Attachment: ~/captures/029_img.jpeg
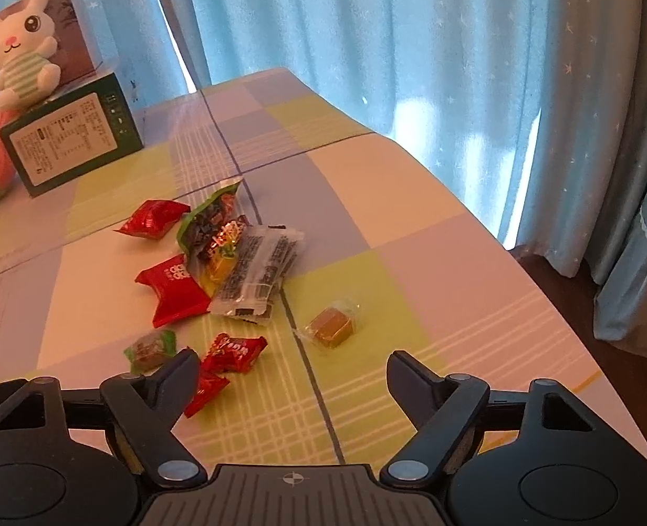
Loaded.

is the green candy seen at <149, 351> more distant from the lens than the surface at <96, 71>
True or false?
False.

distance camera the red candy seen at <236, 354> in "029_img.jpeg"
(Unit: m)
About 0.231 m from the camera.

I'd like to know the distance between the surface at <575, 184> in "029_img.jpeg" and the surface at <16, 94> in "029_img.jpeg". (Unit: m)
It's about 1.357 m.

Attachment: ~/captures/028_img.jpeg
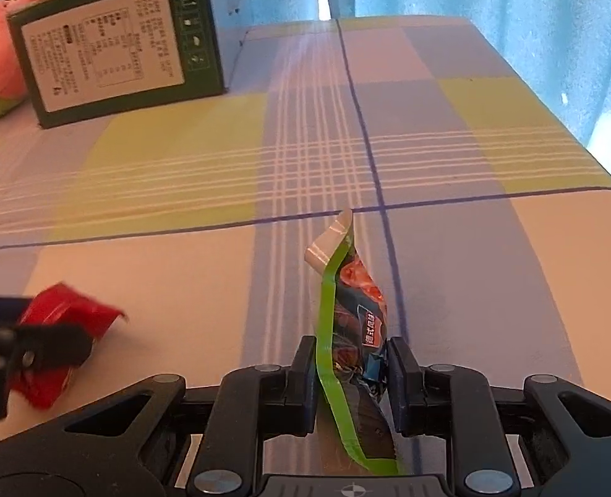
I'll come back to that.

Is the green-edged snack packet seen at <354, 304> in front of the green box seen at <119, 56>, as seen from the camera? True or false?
True.

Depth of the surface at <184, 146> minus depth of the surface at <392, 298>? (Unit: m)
Roughly 0.124 m.

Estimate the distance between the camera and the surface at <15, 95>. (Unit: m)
0.450 m from the camera.

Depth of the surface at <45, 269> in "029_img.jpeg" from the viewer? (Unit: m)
Approximately 0.350 m.

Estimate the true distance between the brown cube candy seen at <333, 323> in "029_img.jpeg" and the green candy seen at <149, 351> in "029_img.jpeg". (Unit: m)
0.126 m or so.

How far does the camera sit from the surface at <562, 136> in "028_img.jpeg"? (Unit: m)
Estimated at 0.302 m.

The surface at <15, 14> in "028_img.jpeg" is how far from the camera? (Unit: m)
Roughly 0.332 m.

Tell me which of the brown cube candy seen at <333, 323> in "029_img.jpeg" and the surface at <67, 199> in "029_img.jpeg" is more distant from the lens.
The surface at <67, 199> in "029_img.jpeg", it's more distant.

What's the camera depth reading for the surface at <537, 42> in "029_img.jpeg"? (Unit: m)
Roughly 0.706 m from the viewpoint.

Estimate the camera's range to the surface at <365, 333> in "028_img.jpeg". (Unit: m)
I'd say 0.131 m.

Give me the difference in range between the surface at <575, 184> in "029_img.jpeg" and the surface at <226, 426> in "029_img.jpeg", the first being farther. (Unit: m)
Close to 0.793 m.

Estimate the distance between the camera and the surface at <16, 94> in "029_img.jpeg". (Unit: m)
Roughly 0.399 m.

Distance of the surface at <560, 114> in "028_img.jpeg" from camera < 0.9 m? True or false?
True.

